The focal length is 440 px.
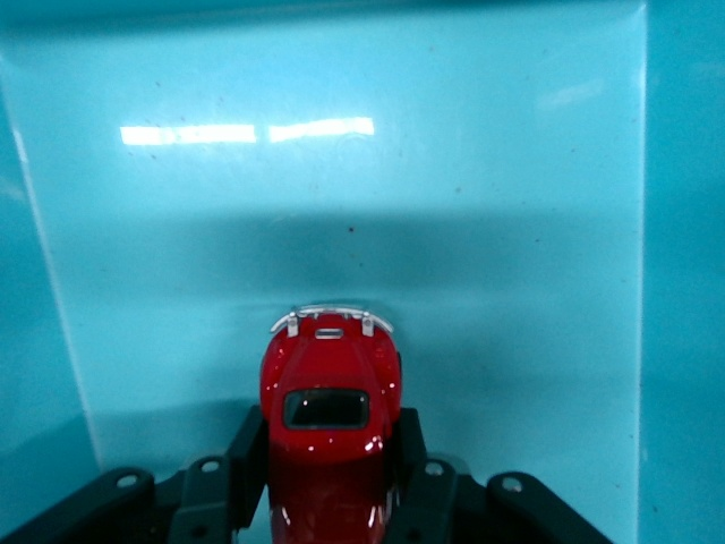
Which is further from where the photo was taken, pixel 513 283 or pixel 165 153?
pixel 513 283

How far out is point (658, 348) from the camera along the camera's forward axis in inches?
6.55

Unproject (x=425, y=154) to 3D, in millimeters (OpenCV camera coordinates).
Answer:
(21, -41, 152)

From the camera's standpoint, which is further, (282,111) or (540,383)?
(540,383)

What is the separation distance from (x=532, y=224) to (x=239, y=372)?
0.394 ft

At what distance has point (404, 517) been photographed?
0.09m

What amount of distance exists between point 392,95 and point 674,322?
13.0 cm

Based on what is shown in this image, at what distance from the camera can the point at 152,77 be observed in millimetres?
138

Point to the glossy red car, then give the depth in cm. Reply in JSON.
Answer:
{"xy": [331, 384], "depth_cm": 12.3}

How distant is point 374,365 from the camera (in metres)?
0.14

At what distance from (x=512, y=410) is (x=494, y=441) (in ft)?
0.05

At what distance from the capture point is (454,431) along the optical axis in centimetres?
17.3

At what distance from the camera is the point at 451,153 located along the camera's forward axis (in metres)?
0.15

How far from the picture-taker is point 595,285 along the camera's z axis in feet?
0.55

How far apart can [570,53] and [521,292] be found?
86mm

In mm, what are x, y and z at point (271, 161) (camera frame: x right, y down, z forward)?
(-31, -38, 147)

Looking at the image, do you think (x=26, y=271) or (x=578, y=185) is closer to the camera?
(x=26, y=271)

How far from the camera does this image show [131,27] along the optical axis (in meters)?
0.13
